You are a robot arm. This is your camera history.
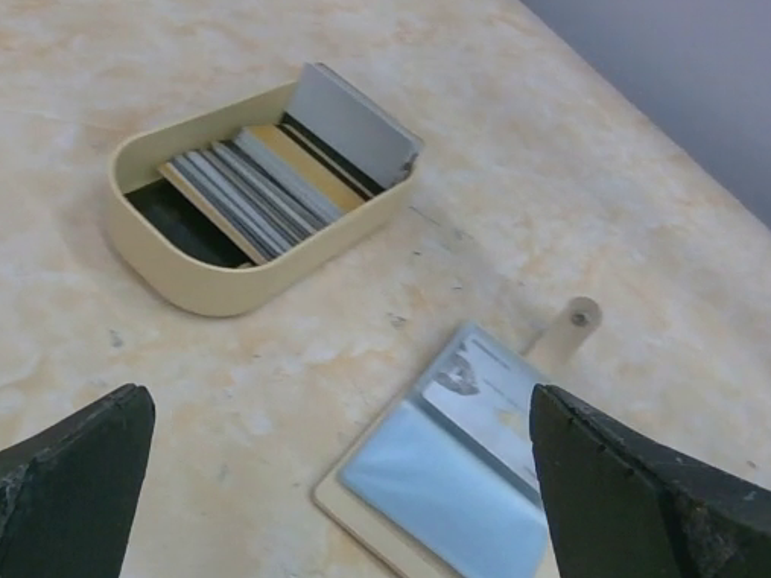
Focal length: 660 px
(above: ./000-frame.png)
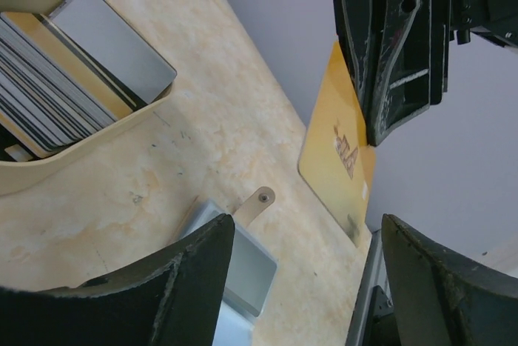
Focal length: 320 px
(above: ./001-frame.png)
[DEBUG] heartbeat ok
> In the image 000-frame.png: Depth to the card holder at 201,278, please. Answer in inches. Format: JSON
{"value_in": 12.0}
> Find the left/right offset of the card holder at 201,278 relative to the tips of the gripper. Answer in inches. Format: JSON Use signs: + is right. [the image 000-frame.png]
{"right_in": -2.5}
